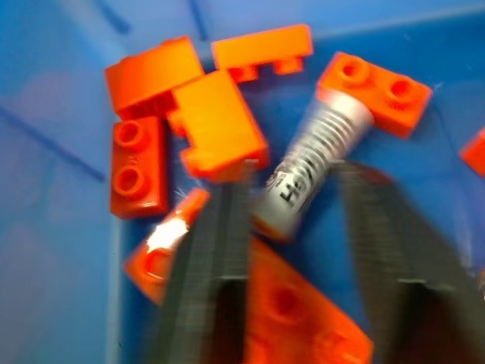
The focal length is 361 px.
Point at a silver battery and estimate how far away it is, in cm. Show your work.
Pixel: (306, 169)
Opposite edges: (259, 225), (352, 96)
Size in pixels = sqrt((352 - 259)**2 + (225 - 96)**2) = 159 px
Actual size ~ 5.2 cm
Distance = focal length * actual size / size in pixels = 361 * 5.2 / 159 = 11.8 cm
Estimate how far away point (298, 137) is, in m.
0.119
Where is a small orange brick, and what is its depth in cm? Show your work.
Pixel: (372, 92)
Opposite edges: (325, 70), (421, 115)
Size in pixels = sqrt((421 - 325)**2 + (115 - 70)**2) = 106 px
Actual size ~ 3.5 cm
Distance = focal length * actual size / size in pixels = 361 * 3.5 / 106 = 11.9 cm
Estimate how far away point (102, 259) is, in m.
0.114
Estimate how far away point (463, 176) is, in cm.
11.7
